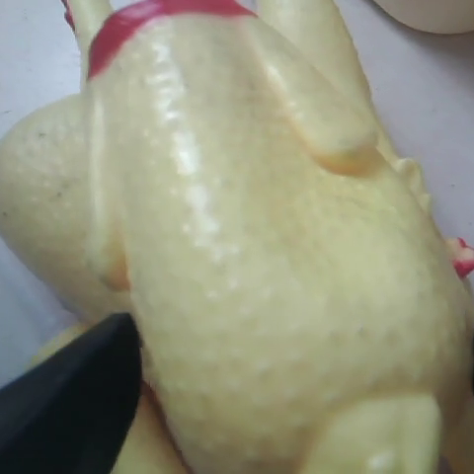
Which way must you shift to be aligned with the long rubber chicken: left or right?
Left
